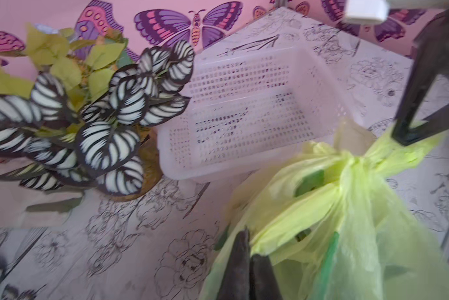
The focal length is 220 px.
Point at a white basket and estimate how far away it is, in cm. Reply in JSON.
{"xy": [268, 100], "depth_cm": 56.7}
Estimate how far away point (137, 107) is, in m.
0.24
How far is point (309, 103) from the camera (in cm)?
53.4
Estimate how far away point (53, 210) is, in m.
0.40
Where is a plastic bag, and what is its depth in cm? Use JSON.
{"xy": [344, 233], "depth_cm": 13.0}
